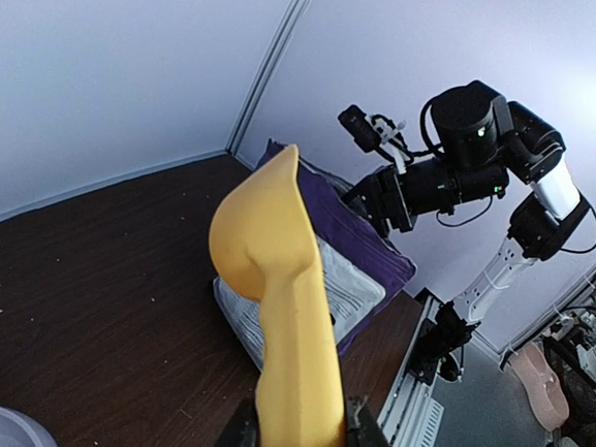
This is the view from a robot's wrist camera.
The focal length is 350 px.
<question>Pixel (509,341) is how far from the camera, in centimetres? Just the number.</question>
<answer>80.4</answer>
<question>How far back from the lens is pixel (56,182), in centimetres? Just the number.</question>
<answer>56.9</answer>
<question>In this image, which is closer: pixel (409,198) or pixel (156,177)?</question>
<answer>pixel (409,198)</answer>
<question>Quick one: depth of pixel (71,436), in centimetres? Just the number.</question>
<answer>30.5</answer>
<question>What is the depth value of pixel (17,310), in centimetres? Just the number.</question>
<answer>38.1</answer>
